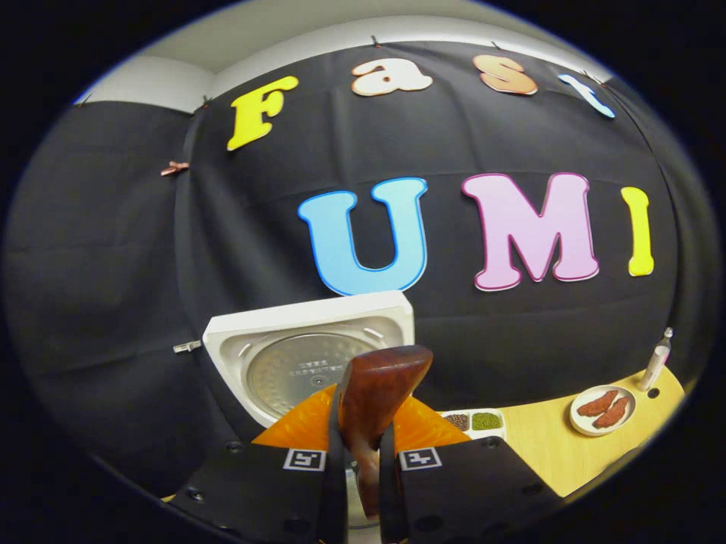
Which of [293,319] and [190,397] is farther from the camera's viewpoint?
[190,397]

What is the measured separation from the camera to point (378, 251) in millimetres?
564

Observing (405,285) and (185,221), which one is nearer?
(405,285)

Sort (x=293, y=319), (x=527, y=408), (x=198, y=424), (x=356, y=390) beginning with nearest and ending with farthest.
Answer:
(x=356, y=390) < (x=293, y=319) < (x=527, y=408) < (x=198, y=424)

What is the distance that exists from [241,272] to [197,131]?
70.6cm

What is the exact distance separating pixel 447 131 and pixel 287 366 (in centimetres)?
64.3

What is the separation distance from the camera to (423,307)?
0.561 metres

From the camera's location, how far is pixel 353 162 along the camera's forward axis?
540 mm

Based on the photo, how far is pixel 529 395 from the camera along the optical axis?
0.499m

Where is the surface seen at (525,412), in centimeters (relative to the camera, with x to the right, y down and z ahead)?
(39.5, 37.4, 37.9)

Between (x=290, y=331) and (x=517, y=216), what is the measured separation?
1.820 feet

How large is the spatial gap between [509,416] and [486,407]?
16.7cm

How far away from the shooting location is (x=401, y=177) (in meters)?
0.524

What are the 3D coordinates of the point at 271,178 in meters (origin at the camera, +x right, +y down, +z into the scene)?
(-0.247, -0.290, 0.581)

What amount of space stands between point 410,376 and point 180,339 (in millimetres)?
836

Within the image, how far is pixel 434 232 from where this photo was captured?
0.533 metres

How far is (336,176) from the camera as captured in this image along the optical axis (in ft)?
1.807

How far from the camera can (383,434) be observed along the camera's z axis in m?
0.080

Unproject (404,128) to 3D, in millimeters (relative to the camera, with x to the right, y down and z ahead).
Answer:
(108, -410, 503)

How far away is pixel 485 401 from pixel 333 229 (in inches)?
27.19

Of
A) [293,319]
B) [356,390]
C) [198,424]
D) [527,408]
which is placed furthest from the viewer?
[198,424]

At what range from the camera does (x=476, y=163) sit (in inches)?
18.98
